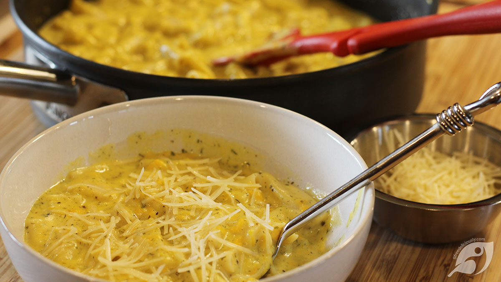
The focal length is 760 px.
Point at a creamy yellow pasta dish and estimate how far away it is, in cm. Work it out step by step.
Position in the image: (172, 221)
Edges: (27, 219), (330, 226)
Size in pixels = sqrt((330 - 27)**2 + (226 - 219)**2) = 303 px
Real size ~ 12.3 cm
Distance from the camera = focal length * real size / size in pixels = 760 * 12.3 / 303 = 30.9 cm
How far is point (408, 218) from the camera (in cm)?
34.4
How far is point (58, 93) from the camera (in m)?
0.399
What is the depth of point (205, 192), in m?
0.328
